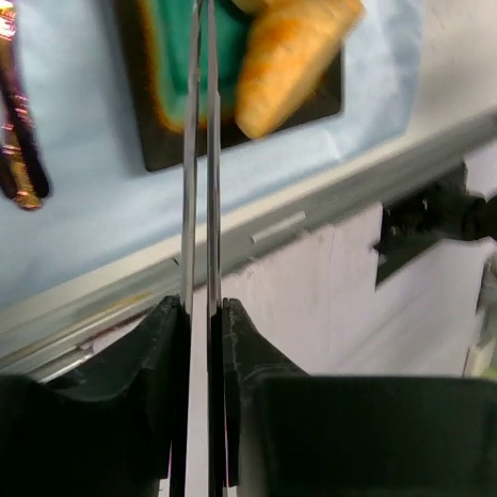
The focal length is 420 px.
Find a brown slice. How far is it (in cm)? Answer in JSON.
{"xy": [297, 37], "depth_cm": 26.1}
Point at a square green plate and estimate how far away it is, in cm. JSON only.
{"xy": [153, 26], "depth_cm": 25.8}
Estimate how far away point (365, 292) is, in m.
0.542
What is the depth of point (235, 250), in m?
0.385
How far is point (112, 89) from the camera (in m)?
0.266
